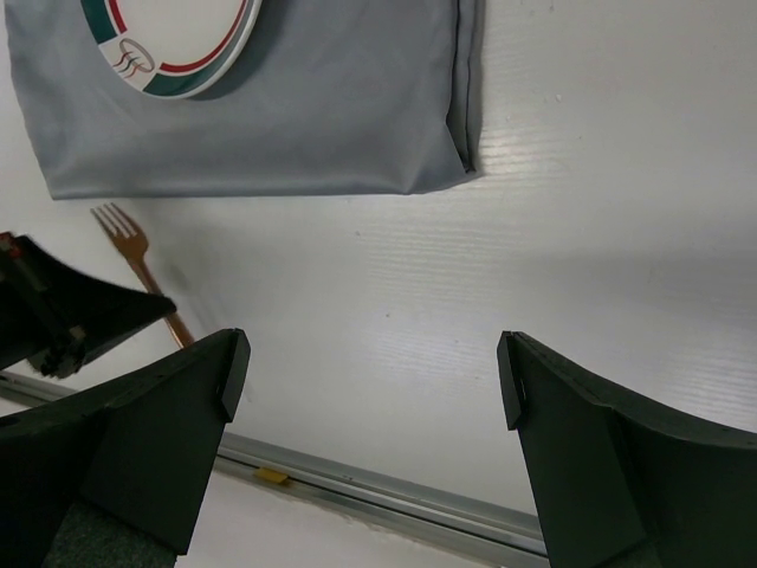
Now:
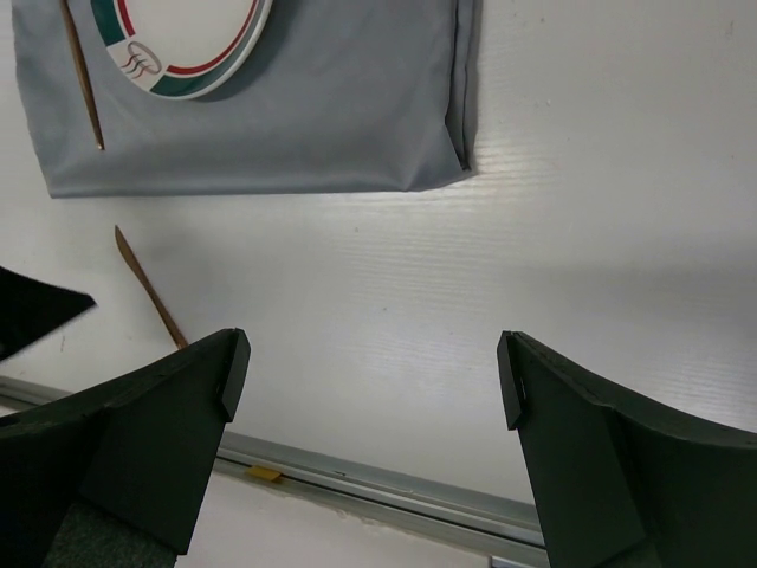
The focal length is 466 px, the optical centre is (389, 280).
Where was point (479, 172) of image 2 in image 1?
[485, 173]
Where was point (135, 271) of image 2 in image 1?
[138, 273]
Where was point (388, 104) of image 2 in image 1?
[387, 102]
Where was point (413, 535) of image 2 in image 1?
[421, 542]
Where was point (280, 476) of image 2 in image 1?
[288, 478]
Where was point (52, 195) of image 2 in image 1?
[54, 197]
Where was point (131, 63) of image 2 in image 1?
[124, 61]
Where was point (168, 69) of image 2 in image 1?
[161, 67]
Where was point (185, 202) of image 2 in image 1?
[184, 204]
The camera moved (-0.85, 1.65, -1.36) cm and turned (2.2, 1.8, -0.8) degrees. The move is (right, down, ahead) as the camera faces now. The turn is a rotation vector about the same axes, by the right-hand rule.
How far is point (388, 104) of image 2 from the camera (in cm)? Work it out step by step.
Match in image 1: (387, 102)
Lens distortion: small
Without the rotation = (387, 102) rotated by (-2.2, -1.8, 0.8) degrees = (375, 122)
Disparity in y = 122 - 104 = 18 px
Pixels from centre = 122 - 280 = -158 px
Depth = (focal length × move down - pixels from centre × move ahead) / disparity = (466 × 1.65 - (-158) × (-1.36)) / 18 = (768.9 - 214.88) / 18 = 554.02 / 18 = 30.8 cm
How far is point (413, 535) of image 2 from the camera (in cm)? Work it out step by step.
Match in image 1: (421, 542)
Lens distortion: small
Without the rotation = (421, 542) rotated by (-2.2, -1.8, 0.8) degrees = (403, 566)
Disparity in y = 566 - 535 = 31 px
Pixels from centre = 566 - 280 = 286 px
Depth = (focal length × move down - pixels from centre × move ahead) / disparity = (466 × 1.65 - 286 × (-1.36)) / 31 = (768.9 - (-388.96)) / 31 = 1157.86 / 31 = 37.4 cm
